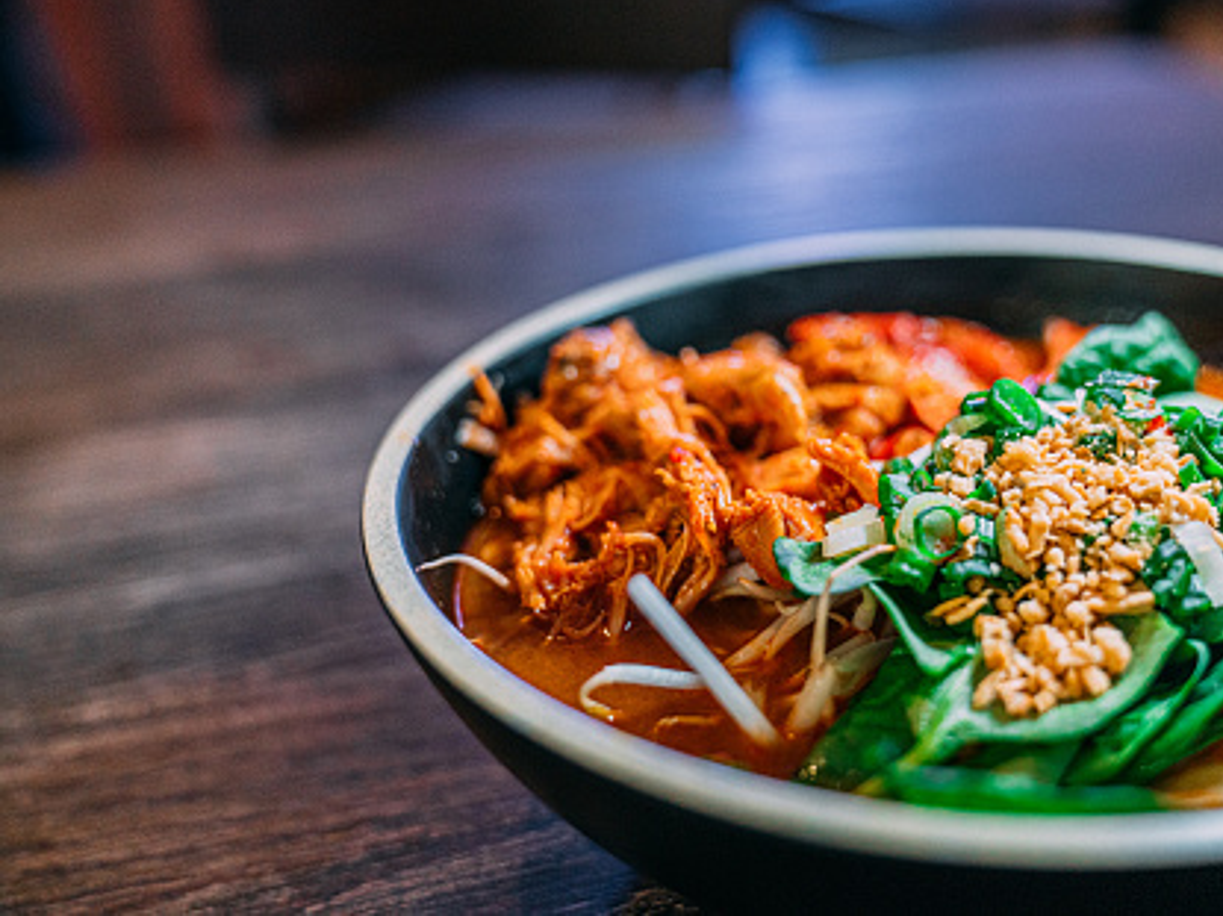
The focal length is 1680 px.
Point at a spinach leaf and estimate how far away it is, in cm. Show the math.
Location: (1044, 728)
Endpoints: (897, 764), (1180, 640)
Apparent size = √((1180 - 897)² + (764 - 640)²) = 309 px
True size ≈ 4.7 cm
Depth = focal length × true size / apparent size = 1680 × 4.7 / 309 = 25.6 cm
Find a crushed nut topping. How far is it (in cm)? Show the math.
Location: (1068, 555)
Endpoints: (1015, 714), (1115, 413)
Apparent size = √((1115 - 1015)² + (714 - 413)²) = 317 px
True size ≈ 5.1 cm
Depth = focal length × true size / apparent size = 1680 × 5.1 / 317 = 27.0 cm
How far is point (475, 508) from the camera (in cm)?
35.5
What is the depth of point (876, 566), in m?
0.28
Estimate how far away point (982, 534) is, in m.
0.28
